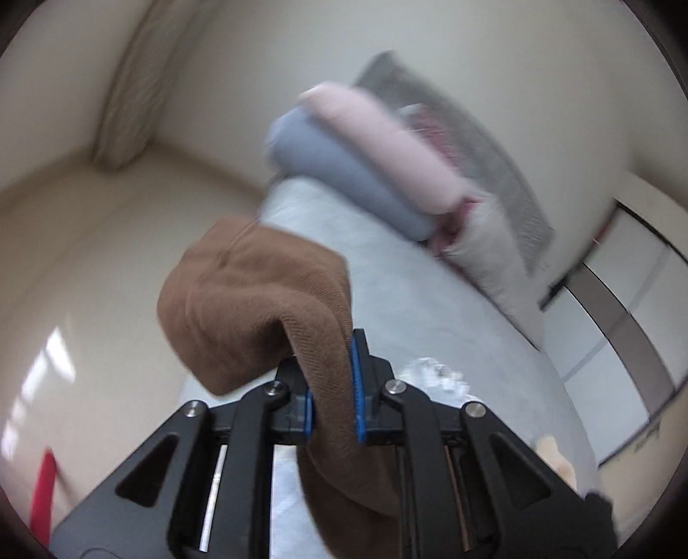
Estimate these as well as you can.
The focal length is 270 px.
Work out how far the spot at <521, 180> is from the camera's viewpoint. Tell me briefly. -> Measured from the camera, the spot at <521, 180> is 1.31 m away.
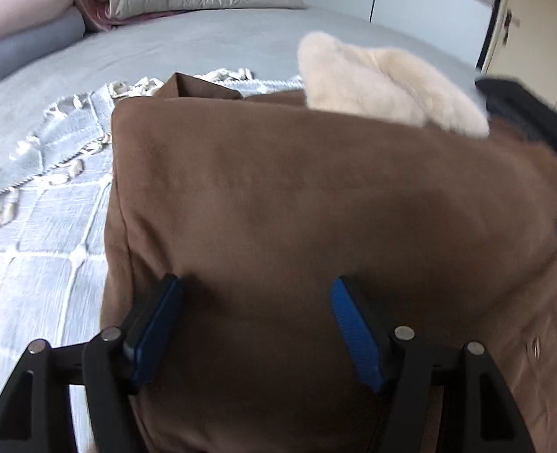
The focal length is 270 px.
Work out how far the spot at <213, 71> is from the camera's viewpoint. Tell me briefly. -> Measured from the camera, the spot at <213, 71> is 0.31 m away.
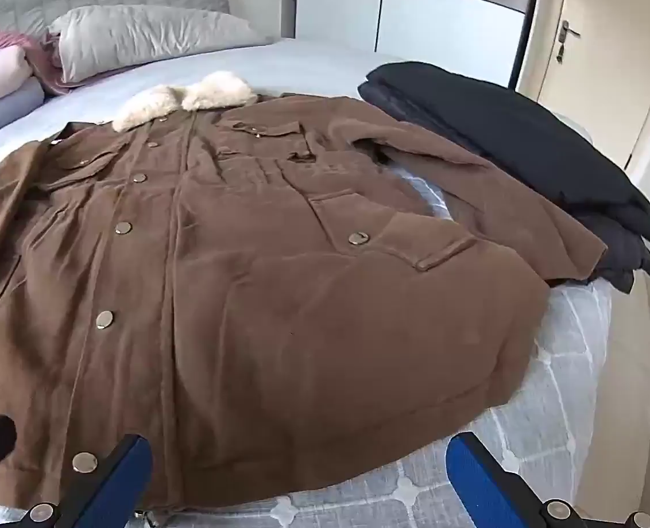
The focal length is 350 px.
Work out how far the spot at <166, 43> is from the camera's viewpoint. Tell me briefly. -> Measured from the camera, the spot at <166, 43> is 1.18 m away.
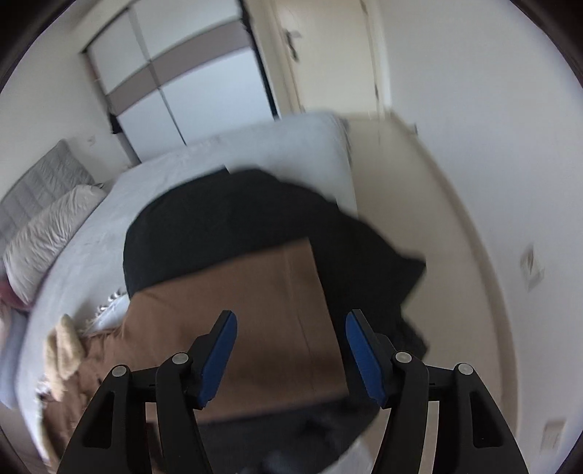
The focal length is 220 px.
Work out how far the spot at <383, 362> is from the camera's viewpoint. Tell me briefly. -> Measured from the camera, the spot at <383, 362> is 0.07 m away.
